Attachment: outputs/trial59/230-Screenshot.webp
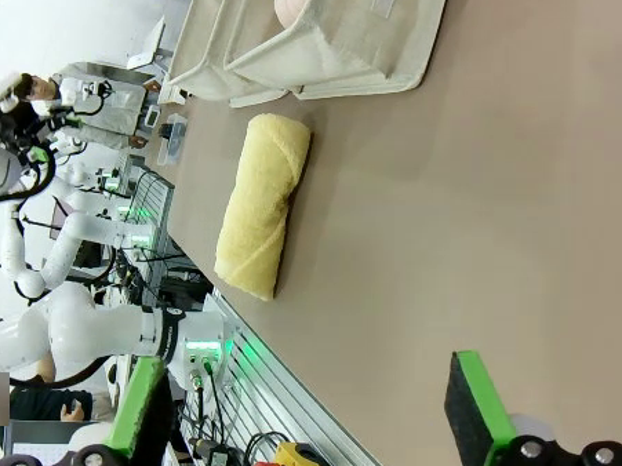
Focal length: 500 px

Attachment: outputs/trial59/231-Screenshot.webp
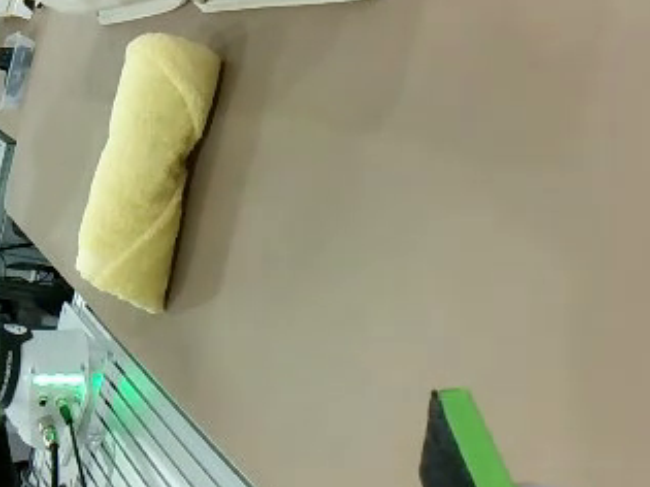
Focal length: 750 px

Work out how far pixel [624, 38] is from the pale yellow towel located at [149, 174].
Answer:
37.9 centimeters.
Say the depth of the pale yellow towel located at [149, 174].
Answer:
57.1 centimeters.
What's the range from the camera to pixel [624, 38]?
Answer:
31.1 centimeters.
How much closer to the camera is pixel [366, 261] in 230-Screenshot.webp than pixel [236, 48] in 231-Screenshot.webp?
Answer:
12.0 centimeters.
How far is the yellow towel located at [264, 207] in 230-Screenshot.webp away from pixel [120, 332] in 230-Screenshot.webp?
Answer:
58.8 centimeters.
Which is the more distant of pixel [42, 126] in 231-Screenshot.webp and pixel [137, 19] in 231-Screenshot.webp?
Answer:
Pixel [42, 126] in 231-Screenshot.webp.
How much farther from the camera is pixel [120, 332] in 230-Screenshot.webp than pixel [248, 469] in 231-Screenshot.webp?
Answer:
51.5 centimeters.
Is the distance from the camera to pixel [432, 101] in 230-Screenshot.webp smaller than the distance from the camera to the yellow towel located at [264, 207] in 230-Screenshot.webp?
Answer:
Yes.
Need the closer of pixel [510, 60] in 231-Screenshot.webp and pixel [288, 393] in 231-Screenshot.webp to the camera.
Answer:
Pixel [510, 60] in 231-Screenshot.webp.
